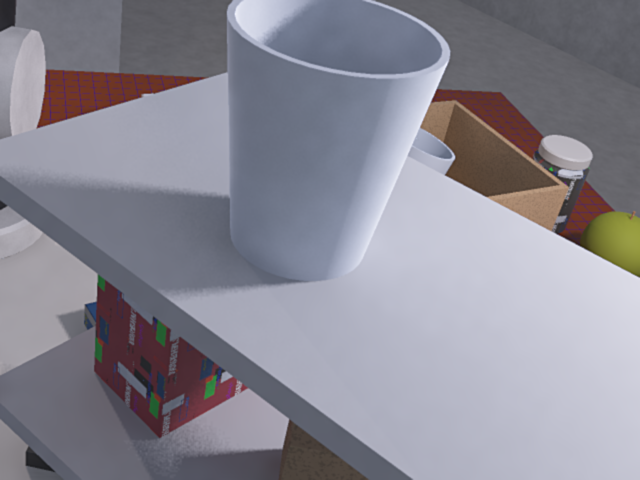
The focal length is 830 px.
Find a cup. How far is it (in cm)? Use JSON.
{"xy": [321, 126], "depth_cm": 29.0}
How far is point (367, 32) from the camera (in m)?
0.347
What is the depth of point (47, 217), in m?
0.351
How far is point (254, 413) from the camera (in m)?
0.477
